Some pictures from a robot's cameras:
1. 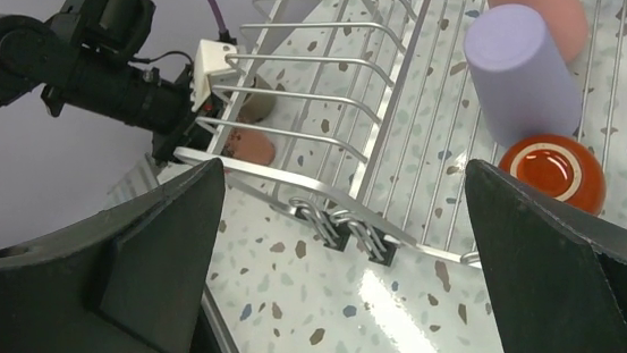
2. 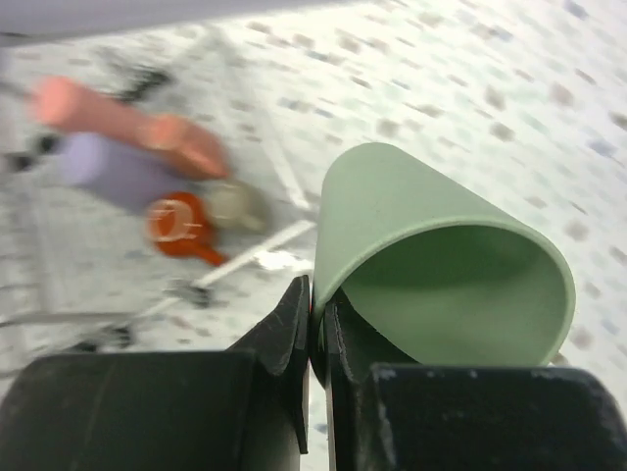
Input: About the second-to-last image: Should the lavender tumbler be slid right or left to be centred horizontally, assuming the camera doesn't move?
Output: left
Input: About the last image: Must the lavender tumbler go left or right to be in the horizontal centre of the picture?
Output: right
